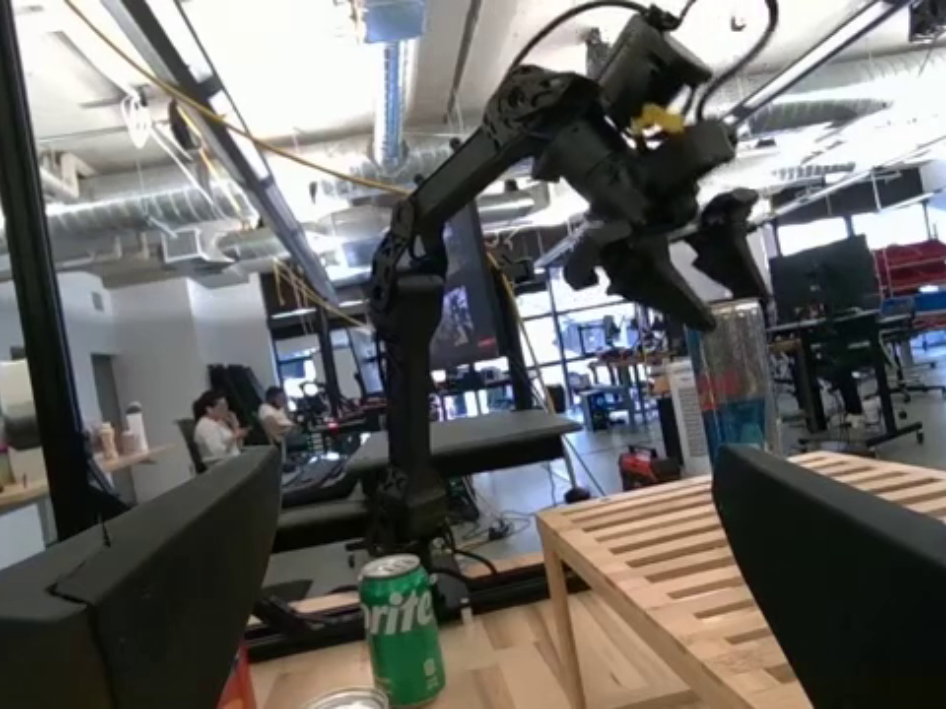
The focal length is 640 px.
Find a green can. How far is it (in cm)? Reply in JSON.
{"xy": [395, 589], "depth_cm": 56.1}
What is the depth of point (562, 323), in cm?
526.7
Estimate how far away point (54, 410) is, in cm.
71.8
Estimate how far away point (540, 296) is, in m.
5.281
